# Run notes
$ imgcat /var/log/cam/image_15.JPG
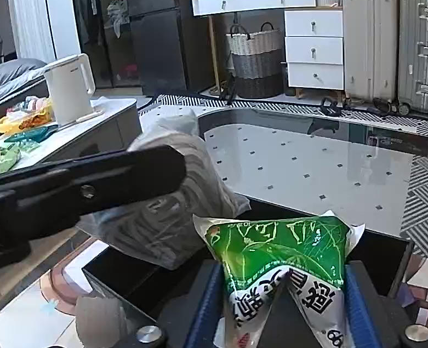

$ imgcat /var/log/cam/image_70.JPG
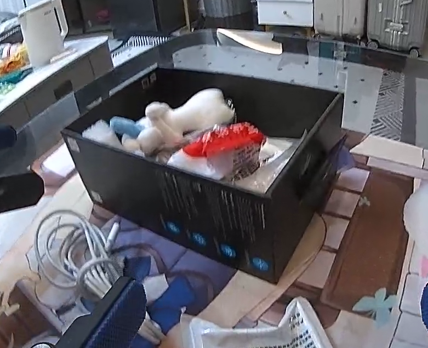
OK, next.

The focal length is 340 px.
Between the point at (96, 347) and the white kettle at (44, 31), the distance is 1.23 m.
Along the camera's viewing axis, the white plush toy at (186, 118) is 0.27 m out.
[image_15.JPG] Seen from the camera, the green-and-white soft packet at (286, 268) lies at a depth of 0.11 m.
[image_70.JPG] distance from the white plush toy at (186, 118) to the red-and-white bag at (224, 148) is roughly 0.10 m
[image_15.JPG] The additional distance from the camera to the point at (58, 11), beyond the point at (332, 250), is 2.67 m.
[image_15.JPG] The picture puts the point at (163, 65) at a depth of 2.37 m.
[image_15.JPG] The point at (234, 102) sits 2.14 m from the camera.
